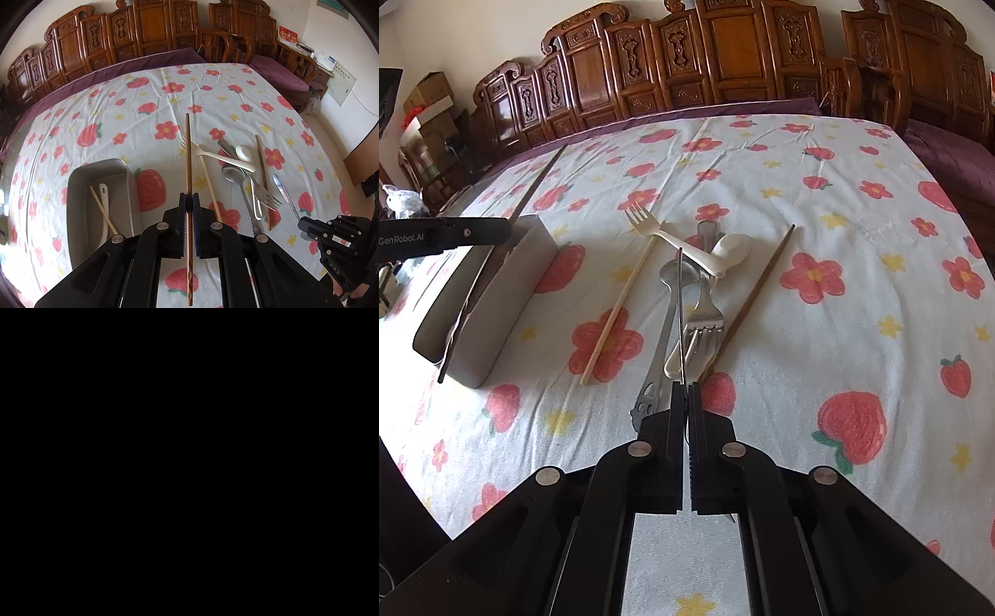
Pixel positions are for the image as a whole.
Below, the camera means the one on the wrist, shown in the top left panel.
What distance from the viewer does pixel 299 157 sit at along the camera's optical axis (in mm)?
281

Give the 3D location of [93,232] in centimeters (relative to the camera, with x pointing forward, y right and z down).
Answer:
(19.4, -17.0, 12.6)

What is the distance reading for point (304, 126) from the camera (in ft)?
1.11

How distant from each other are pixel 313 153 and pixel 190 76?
0.45m

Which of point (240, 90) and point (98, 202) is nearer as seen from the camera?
point (98, 202)

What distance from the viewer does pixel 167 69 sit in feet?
1.56

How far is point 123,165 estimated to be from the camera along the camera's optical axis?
21.6 cm

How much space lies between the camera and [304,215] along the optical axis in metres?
0.21

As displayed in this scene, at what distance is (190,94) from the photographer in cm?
38.0

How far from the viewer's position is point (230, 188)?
0.801ft

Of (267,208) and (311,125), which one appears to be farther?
(311,125)

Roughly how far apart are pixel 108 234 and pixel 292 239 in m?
0.33

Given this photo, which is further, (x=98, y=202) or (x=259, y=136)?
(x=259, y=136)

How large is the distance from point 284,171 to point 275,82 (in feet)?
2.38

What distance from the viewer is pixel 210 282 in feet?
0.54

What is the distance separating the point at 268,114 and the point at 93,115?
503mm

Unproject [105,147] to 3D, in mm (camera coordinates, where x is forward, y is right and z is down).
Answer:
(287, -186, -31)
